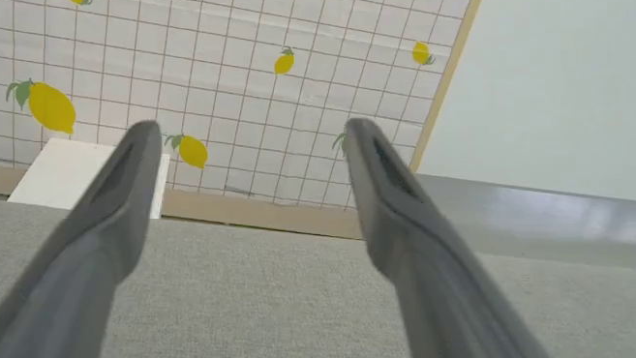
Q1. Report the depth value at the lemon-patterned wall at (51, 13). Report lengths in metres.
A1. Its depth is about 0.681 m.

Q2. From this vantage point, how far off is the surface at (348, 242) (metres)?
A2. 0.427 m or so.

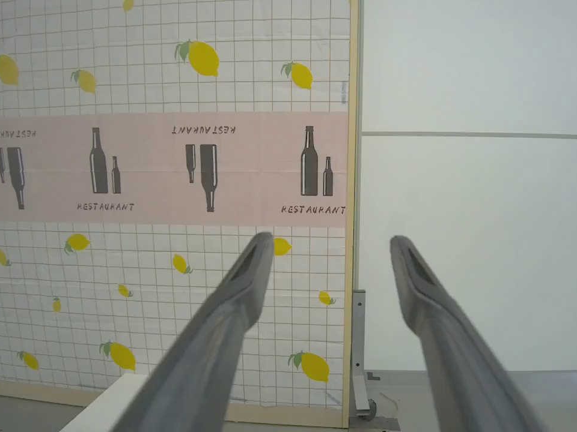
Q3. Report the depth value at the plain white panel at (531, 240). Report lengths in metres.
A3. Its depth is about 0.866 m.

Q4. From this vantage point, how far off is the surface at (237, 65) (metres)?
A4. 0.790 m or so.

